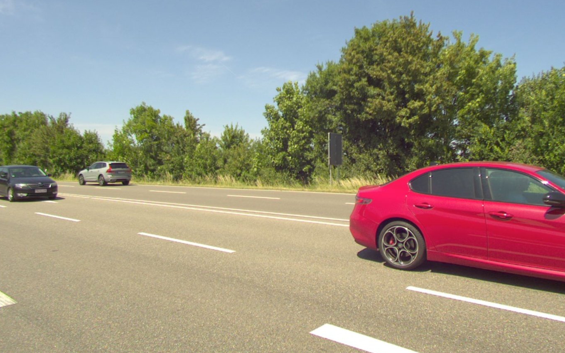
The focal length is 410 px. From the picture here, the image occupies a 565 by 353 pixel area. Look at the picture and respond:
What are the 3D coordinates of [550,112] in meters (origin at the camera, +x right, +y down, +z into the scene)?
(11.43, -2.65, 17.55)

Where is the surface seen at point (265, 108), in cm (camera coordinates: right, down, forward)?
(-119, -455, 2810)

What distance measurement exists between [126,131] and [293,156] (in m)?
19.2

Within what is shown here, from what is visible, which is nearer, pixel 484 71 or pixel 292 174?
pixel 484 71

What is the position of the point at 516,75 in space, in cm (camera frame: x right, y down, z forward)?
(1043, -438, 1829)

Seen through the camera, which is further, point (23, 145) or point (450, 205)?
point (23, 145)

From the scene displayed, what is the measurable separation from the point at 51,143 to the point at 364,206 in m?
49.7

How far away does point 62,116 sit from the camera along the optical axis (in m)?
50.3

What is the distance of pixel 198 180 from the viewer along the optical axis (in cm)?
3154

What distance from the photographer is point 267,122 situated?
1112 inches

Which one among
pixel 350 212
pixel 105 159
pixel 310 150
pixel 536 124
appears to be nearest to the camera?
pixel 350 212

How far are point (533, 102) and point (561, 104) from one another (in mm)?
1105

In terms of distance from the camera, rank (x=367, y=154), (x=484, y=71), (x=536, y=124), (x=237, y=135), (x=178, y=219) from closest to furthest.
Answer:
(x=178, y=219), (x=536, y=124), (x=484, y=71), (x=367, y=154), (x=237, y=135)

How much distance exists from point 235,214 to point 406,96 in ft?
39.9

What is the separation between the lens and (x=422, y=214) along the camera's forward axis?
548 cm

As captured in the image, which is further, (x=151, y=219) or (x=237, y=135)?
(x=237, y=135)

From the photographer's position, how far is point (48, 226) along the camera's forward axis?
10.1m

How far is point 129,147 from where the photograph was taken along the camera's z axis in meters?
38.3

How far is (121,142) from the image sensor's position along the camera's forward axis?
38888 millimetres

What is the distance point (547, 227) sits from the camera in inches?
181

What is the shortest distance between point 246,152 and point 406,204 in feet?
90.5

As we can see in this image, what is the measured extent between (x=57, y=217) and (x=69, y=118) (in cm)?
4545

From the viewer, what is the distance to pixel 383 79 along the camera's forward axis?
69.0 feet
